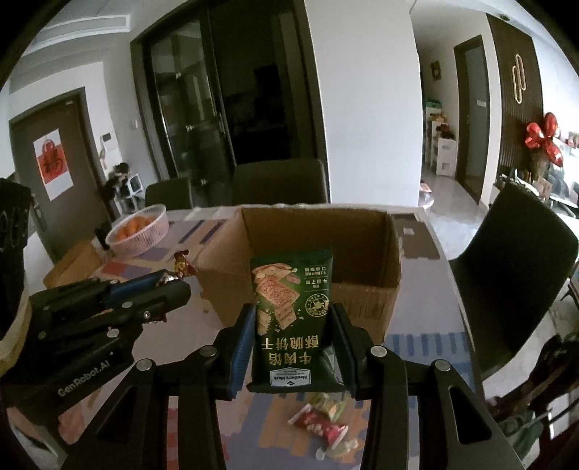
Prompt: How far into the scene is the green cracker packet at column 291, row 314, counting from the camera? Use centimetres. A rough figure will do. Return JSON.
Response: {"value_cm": 12}

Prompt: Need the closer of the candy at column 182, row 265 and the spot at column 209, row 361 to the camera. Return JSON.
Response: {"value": "spot at column 209, row 361"}

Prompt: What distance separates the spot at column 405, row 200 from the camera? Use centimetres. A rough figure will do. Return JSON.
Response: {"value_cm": 132}

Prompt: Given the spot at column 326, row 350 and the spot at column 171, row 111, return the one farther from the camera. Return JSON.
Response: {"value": "spot at column 171, row 111"}

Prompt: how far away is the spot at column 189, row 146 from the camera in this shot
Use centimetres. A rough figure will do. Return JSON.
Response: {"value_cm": 165}

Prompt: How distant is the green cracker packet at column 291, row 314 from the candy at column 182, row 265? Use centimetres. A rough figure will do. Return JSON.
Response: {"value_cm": 9}

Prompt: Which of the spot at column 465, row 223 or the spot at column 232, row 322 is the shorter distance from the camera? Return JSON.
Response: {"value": "spot at column 232, row 322"}

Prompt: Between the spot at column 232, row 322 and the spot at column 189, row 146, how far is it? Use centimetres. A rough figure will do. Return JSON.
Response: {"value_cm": 186}

